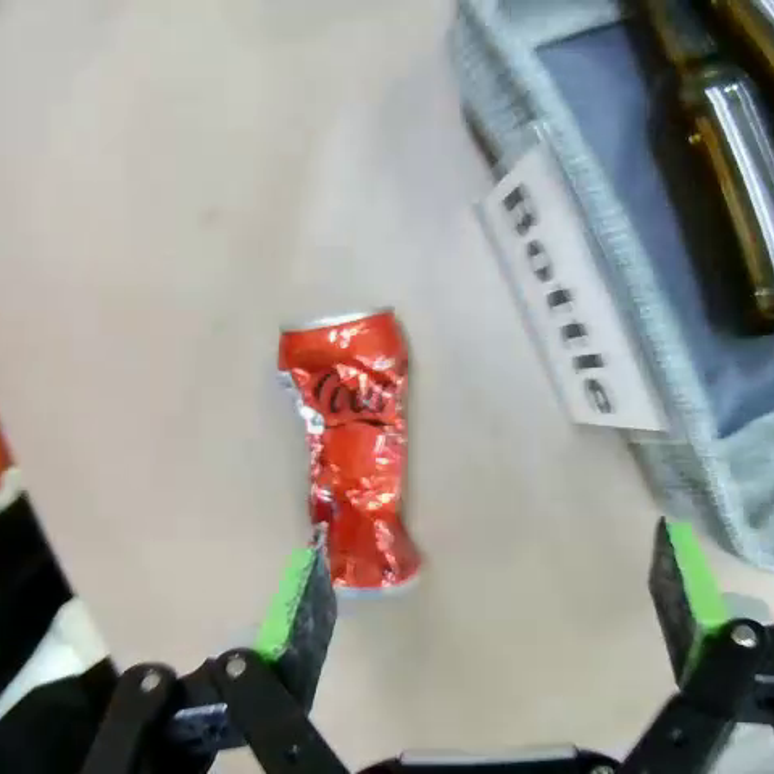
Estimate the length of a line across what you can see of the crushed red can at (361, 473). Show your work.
Actual size ≈ 12.3 cm
Endpoints: (336, 319), (381, 589)
Size in pixels = √((381 - 336)² + (589 - 319)²) = 274 px
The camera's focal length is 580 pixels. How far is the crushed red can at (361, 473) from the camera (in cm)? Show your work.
Depth = focal length × actual size / size in pixels = 580 × 12.3 / 274 = 26.0 cm
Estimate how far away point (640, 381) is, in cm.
19.4
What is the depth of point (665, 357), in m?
0.18
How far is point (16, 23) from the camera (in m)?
0.28
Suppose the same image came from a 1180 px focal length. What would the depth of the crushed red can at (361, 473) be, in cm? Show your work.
Depth = focal length × actual size / size in pixels = 1180 × 12.3 / 274 = 53.0 cm
